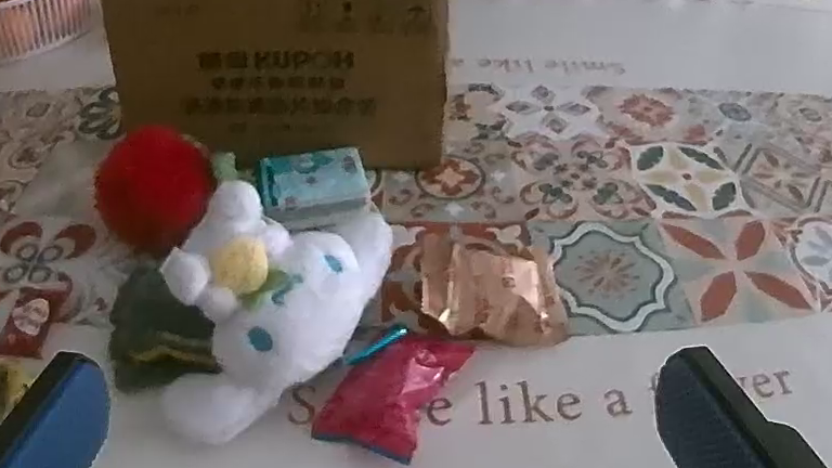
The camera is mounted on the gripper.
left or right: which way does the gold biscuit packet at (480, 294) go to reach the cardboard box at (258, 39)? Left
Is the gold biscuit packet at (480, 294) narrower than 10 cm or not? Yes
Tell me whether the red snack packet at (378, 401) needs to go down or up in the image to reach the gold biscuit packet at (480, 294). Up
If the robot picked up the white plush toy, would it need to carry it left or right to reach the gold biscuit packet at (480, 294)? Right
